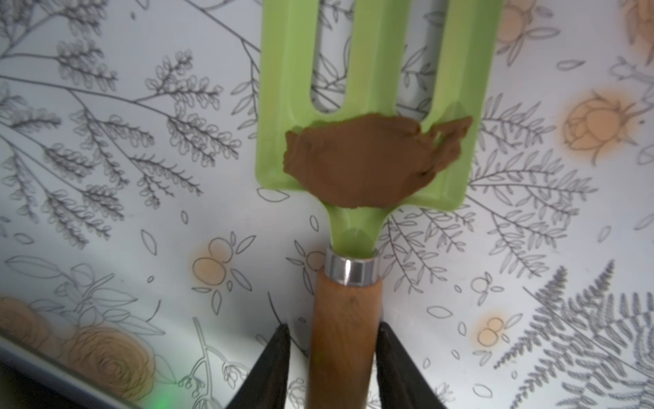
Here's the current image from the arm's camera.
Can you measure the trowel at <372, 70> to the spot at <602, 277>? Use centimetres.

11.7 centimetres.

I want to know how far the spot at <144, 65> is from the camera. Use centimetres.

7.3 centimetres.

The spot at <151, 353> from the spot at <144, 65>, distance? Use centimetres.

10.5 centimetres.

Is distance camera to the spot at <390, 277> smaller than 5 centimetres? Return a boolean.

False

